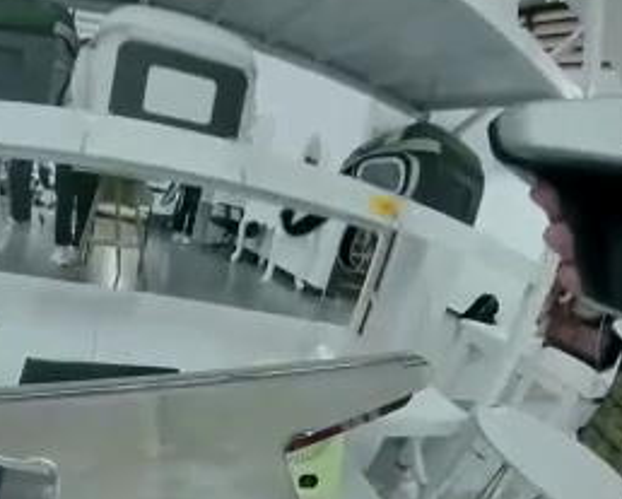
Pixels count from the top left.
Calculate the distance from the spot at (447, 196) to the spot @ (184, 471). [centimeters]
101.1
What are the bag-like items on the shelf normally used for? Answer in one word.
Carrying
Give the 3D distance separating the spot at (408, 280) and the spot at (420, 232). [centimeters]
75.5
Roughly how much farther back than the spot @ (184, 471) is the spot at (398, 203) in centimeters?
54.6
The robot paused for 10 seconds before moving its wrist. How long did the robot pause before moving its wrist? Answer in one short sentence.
The robot paused for 10 seconds.
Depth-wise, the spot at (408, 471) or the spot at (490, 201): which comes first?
spot at (408, 471)
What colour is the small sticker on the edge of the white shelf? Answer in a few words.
Yellow-orange
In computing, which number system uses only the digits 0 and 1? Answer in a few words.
The binary system
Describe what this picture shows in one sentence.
A tilted indoor view shows bag-like items with window-like panels on a white shelf, a flat pale piece in the foreground, white furniture on the right, and people's legs in the background.
